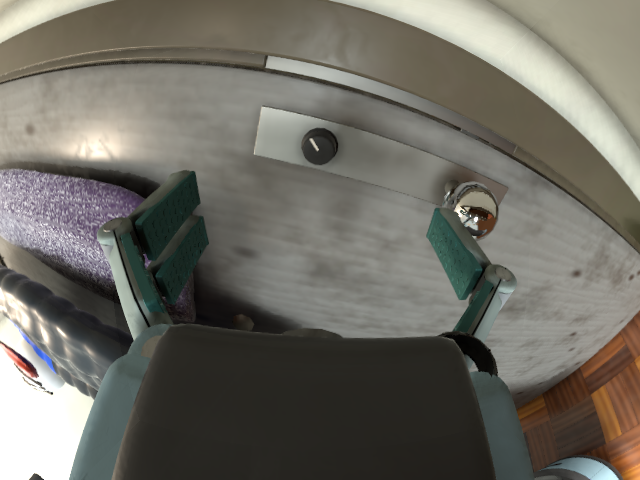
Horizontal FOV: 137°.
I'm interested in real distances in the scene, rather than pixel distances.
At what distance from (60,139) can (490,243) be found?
0.596m

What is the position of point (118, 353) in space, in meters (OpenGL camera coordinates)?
(-0.227, -0.128, -0.221)

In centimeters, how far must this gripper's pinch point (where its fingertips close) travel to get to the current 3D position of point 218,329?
11.1

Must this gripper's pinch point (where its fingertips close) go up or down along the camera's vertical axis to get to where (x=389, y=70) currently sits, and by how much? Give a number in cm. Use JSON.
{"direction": "up", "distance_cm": 11.3}

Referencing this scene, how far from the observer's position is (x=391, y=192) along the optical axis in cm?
26.1

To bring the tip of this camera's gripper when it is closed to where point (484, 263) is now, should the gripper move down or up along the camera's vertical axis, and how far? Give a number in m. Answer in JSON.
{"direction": "down", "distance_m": 0.023}

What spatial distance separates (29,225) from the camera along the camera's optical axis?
248 mm

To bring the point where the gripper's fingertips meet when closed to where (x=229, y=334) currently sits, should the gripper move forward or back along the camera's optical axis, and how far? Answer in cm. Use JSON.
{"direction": "back", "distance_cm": 10.9}

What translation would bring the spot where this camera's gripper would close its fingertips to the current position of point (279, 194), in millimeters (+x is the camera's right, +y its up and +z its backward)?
(-40, 34, -138)

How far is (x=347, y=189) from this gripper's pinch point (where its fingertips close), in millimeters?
138

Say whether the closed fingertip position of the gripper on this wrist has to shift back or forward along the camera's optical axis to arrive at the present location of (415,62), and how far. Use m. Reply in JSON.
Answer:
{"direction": "forward", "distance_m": 0.028}

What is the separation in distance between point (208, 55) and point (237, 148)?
0.314ft

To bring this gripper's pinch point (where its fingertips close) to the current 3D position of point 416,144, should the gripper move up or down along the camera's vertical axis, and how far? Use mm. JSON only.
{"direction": "up", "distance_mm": 76}

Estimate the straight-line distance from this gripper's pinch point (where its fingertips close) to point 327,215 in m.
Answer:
0.151

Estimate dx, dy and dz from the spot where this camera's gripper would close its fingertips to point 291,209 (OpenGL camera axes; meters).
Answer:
(-0.028, 0.019, -0.148)

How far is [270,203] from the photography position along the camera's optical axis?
0.910 feet

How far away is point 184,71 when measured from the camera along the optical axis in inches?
7.62

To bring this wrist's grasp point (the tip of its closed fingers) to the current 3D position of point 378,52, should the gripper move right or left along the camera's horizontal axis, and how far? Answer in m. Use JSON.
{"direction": "right", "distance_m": 0.045}

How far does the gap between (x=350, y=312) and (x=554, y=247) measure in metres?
0.326

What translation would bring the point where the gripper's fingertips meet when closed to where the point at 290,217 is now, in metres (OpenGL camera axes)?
(-0.030, 0.011, -0.154)
